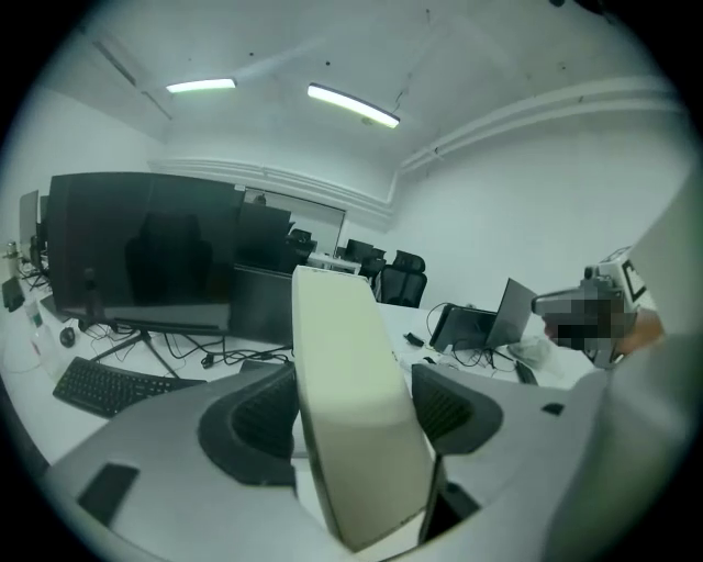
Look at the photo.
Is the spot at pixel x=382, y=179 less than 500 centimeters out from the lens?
yes
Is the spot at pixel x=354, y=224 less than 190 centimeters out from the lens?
no
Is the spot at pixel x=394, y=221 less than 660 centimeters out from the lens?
yes
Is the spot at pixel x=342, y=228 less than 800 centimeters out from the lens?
yes
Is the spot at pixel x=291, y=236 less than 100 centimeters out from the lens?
no
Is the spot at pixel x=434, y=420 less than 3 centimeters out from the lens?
no
